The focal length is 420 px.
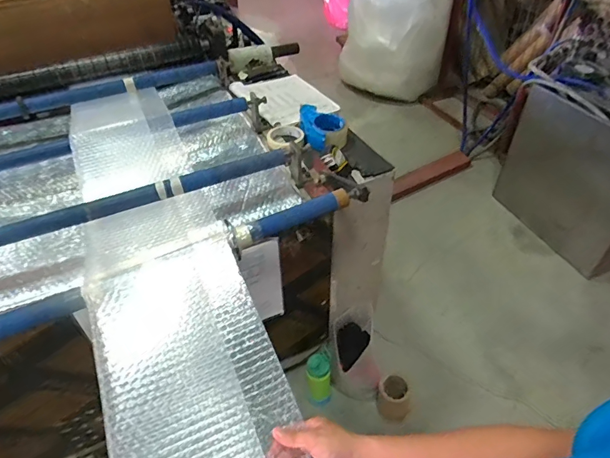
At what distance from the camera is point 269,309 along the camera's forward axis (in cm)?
108.3

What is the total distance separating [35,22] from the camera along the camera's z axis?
122.3 centimetres

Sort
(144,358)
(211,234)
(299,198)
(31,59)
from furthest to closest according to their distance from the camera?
(31,59), (299,198), (211,234), (144,358)

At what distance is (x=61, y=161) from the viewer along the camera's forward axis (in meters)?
1.072

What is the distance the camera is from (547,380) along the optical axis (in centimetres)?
147.9

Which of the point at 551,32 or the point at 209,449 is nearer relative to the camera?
the point at 209,449

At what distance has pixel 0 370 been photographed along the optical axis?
851mm

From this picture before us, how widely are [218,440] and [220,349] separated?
115mm

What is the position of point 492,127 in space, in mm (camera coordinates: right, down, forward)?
(997, -543, 2249)

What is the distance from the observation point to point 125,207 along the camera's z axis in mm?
811

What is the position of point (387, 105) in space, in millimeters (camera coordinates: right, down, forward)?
(549, -822, 2794)

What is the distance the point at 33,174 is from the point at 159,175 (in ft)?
1.296

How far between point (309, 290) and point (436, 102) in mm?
2068

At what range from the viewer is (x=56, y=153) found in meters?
1.099

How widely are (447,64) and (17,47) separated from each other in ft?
7.554

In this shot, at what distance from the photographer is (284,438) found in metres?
0.517

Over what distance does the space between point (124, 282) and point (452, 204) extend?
1.661 m

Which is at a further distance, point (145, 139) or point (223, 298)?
point (145, 139)

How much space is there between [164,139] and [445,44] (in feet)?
7.050

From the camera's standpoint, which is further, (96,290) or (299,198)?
(299,198)

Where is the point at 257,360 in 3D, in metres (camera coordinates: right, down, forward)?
(-0.067, 0.183, 0.590)

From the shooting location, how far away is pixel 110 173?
89.7 centimetres

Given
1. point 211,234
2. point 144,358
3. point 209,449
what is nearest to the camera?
point 209,449
